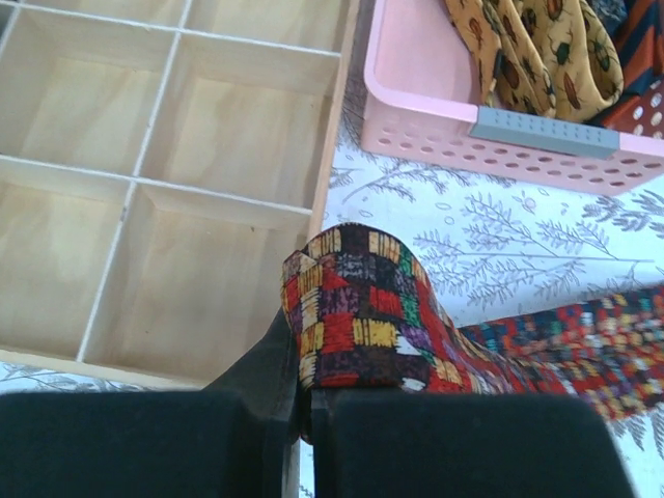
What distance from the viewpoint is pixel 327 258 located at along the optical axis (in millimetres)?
97

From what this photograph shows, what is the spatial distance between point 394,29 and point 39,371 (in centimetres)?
35.4

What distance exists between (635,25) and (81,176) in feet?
1.22

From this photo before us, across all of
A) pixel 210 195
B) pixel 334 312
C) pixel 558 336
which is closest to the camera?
pixel 334 312

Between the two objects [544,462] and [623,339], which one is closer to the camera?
[544,462]

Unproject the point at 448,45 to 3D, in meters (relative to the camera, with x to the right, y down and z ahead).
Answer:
(0.092, -0.162, 0.358)

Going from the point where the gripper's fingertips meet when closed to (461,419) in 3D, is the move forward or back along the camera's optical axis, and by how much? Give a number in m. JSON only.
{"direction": "back", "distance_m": 0.116}

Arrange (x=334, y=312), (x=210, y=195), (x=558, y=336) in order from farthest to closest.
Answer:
(x=558, y=336), (x=210, y=195), (x=334, y=312)

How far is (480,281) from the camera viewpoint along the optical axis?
30.6 centimetres

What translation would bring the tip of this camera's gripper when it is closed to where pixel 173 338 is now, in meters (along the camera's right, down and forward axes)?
(-0.092, 0.036, 0.129)

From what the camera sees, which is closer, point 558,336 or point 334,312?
point 334,312

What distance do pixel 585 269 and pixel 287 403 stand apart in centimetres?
30.6

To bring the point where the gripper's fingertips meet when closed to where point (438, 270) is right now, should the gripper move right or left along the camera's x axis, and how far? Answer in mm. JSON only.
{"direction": "right", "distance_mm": 80}

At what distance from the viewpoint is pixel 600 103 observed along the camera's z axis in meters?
0.28

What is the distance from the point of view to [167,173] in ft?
1.00

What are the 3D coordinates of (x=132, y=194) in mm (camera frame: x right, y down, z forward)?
(-116, -32, 255)

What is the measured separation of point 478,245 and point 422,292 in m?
0.23

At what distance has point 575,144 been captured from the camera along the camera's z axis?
24.7cm

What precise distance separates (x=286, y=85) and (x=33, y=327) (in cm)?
23.7

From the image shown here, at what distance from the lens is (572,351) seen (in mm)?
290

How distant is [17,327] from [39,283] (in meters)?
0.03

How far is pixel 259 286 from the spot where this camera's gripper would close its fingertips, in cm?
14.7

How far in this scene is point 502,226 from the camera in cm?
31.9

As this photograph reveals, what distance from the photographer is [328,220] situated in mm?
311

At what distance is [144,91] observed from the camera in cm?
32.5

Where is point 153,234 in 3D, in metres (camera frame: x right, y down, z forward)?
(-0.120, -0.009, 0.294)

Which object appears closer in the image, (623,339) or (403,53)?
(623,339)
